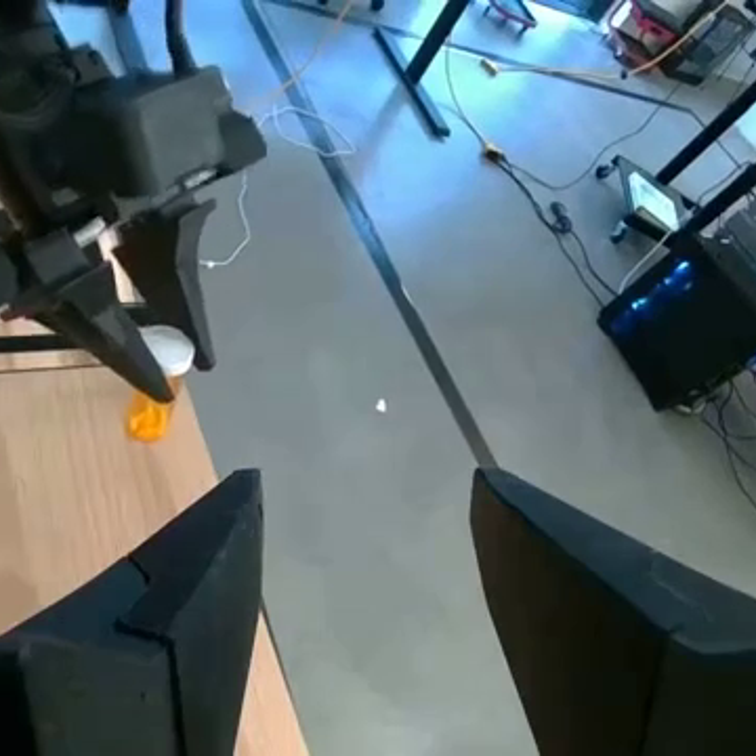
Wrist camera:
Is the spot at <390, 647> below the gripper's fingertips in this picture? yes
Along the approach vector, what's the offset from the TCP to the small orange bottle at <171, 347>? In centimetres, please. 21.8 centimetres
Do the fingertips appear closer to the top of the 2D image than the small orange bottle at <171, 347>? no
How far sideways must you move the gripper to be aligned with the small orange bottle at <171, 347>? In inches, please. 3.2 inches left
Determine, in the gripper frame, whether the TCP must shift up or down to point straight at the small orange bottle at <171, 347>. down
